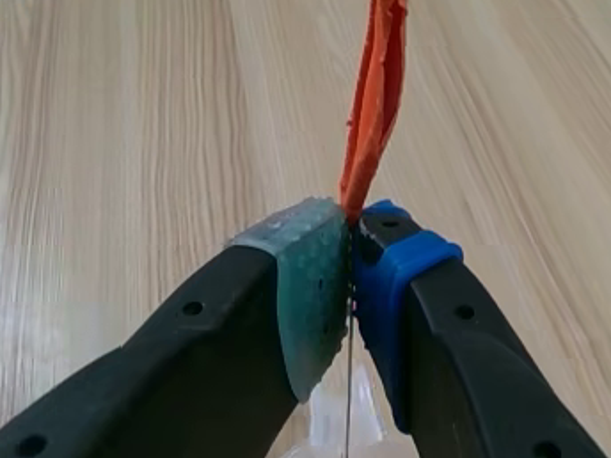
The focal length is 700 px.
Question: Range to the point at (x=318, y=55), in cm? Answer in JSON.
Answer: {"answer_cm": 59.7}

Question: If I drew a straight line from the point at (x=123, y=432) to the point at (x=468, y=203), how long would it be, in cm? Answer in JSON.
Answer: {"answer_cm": 44.1}

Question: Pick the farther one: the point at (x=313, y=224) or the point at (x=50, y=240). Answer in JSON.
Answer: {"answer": "point at (x=50, y=240)"}

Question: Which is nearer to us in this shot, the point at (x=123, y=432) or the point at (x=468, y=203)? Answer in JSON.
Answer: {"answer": "point at (x=123, y=432)"}

